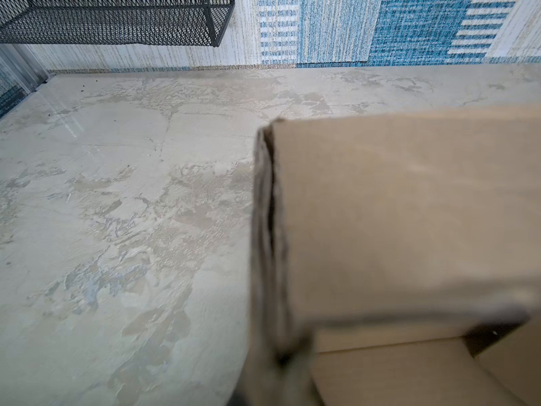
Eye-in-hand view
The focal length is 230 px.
1. distance from the spot at pixel x=83, y=339 to the spot at pixel x=264, y=389 in millimetres? A rough figure will do. Number only.
175
2. Between the spot at pixel x=59, y=301 and the spot at pixel x=115, y=376, what's closest to the camera?
spot at pixel x=115, y=376
3. Is the spot at pixel x=155, y=290 nearer the camera than the spot at pixel x=197, y=131 is? Reply YES or NO.
YES.
4. What's the depth of the spot at pixel x=15, y=383 in this frame in millimetres? A rough figure will do. Number only.
156
5. Please tell me the depth of the spot at pixel x=83, y=339 as seen from the camera. Measure in millimetres. A rough figure will do. Number only.
169
6. Report the point-to-point distance between the spot at pixel x=59, y=301 and the spot at pixel x=15, y=383. Measure in millimetres. A rough figure will do. Number only.
48
7. What's the camera's distance to the spot at pixel x=264, y=389 in millimetres? A rough figure will do. Number only.
63
